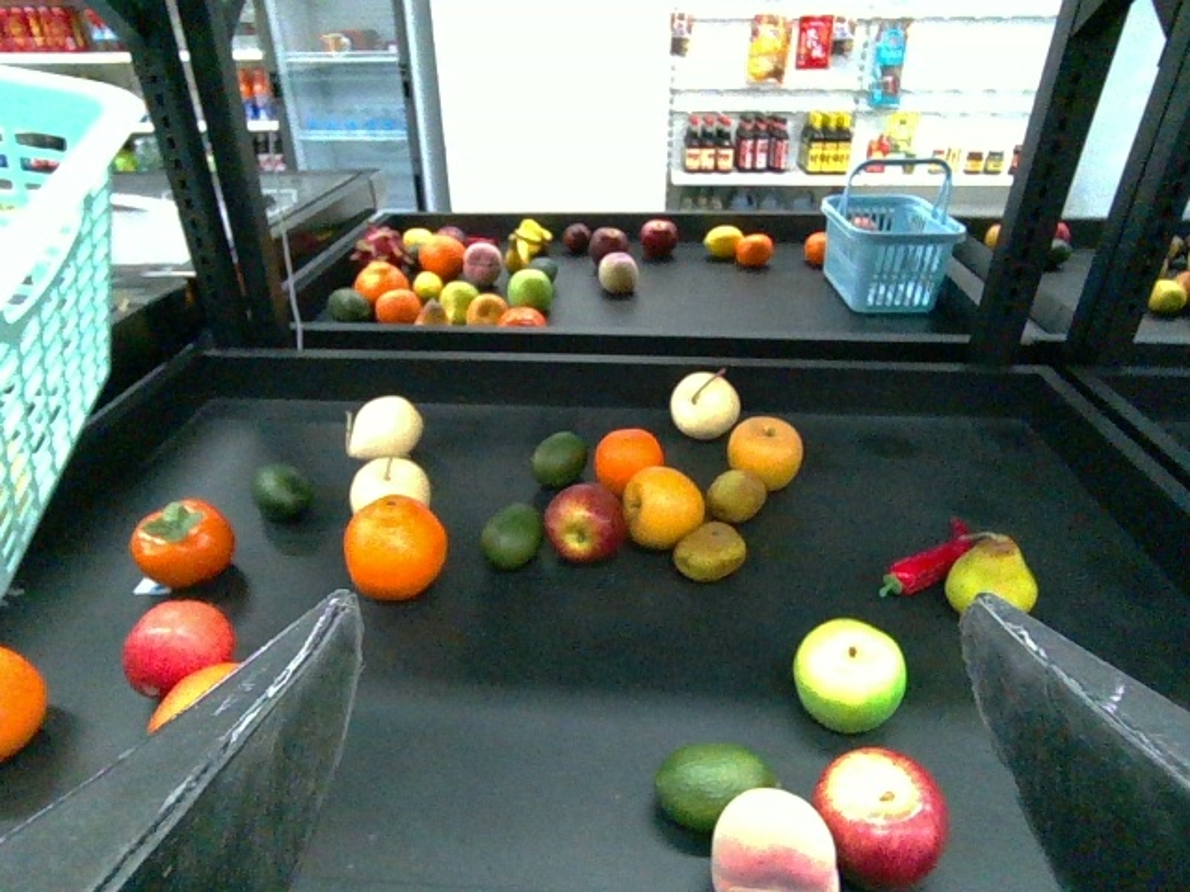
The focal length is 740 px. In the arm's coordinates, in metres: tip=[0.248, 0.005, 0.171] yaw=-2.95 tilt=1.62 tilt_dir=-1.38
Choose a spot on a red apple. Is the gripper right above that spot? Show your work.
Red apple: at (880, 814)
Spot straight below the gripper: below the picture
Error right in the picture ≈ 0.160 m
Error up in the picture ≈ 0.225 m
Picture right, in the arm's axes = (cos(yaw), sin(yaw)) = (cos(-2.95), sin(-2.95)) = (-0.982, -0.190)
Picture up, in the arm's axes = (-sin(yaw), cos(yaw)) = (0.190, -0.982)
Move = error right × picture right + error up × picture up = 0.160 × (-0.982, -0.190) + 0.225 × (0.190, -0.982) = (-0.114, -0.251) m
Target = tip + move = (0.248, 0.005) + (-0.114, -0.251) = (0.134, -0.246) m
Length of the move = √((-0.114)² + (-0.251)²) = 0.276 m
Lined up (within 0.02 m)? 0.276 ≥ 0.02, so no
